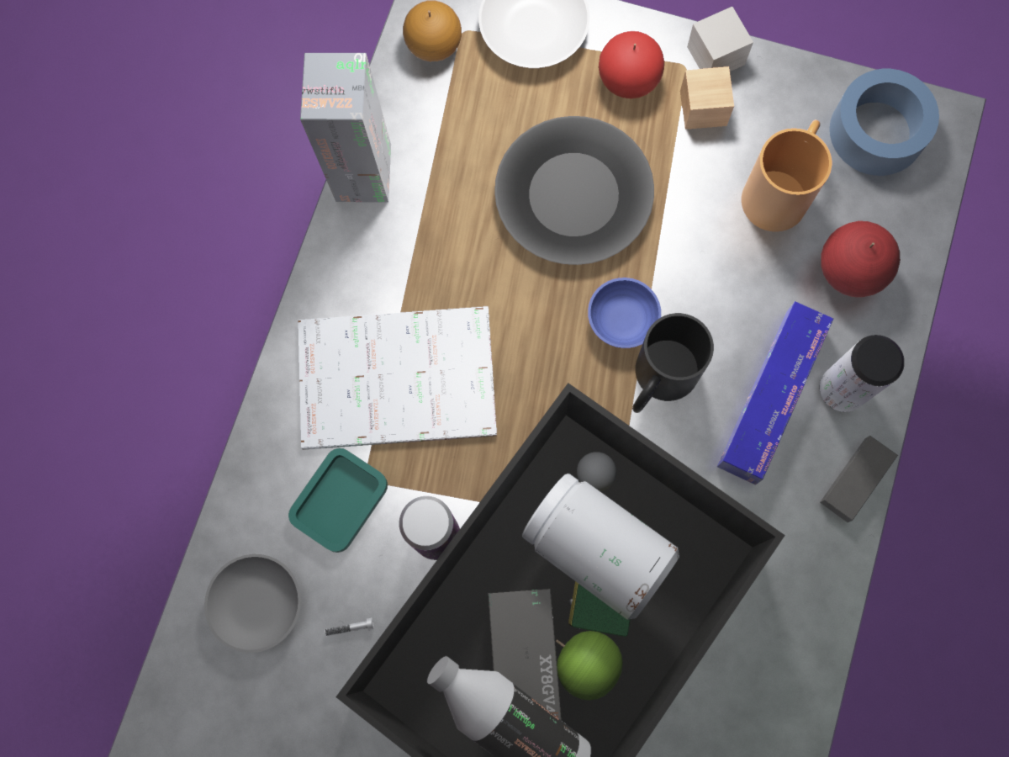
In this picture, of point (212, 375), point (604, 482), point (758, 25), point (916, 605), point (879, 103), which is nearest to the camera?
point (604, 482)

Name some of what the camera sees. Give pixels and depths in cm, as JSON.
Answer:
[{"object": "block", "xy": [706, 97], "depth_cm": 127.8}, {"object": "bolt", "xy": [351, 627], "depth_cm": 118.8}]

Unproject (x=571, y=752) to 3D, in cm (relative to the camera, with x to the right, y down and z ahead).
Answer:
(6.3, 35.2, 105.5)

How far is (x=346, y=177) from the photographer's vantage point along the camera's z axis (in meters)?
1.241

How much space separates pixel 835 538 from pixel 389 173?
65.2cm

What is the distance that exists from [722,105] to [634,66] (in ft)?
0.361

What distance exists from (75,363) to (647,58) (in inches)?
47.95

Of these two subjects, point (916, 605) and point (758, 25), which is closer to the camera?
point (916, 605)

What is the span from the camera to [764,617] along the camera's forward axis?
1.191 meters

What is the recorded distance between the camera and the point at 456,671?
104.1 cm

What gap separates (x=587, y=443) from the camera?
48.64 inches

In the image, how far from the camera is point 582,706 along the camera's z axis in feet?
3.840

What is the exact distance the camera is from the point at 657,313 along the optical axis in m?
1.250

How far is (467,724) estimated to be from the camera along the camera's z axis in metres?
1.034

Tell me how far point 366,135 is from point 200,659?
0.579 metres

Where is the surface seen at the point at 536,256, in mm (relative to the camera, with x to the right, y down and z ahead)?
(37, -140, 1291)

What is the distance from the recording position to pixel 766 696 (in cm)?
117.2

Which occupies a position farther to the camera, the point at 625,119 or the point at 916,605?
the point at 916,605
